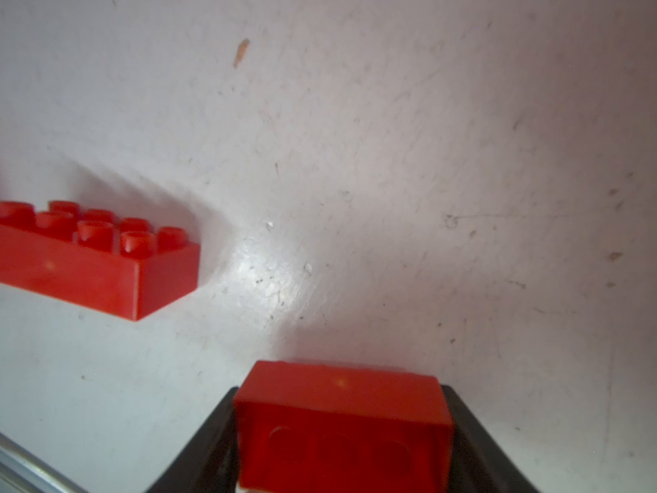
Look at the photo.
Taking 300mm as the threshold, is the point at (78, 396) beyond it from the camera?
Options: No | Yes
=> No
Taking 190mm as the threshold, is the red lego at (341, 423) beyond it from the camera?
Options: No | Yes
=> No
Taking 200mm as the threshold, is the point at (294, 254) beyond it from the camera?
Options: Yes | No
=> No
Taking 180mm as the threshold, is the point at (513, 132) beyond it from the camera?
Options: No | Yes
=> No
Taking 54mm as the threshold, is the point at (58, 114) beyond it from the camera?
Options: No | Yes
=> Yes
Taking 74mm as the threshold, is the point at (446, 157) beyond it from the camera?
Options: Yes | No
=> Yes
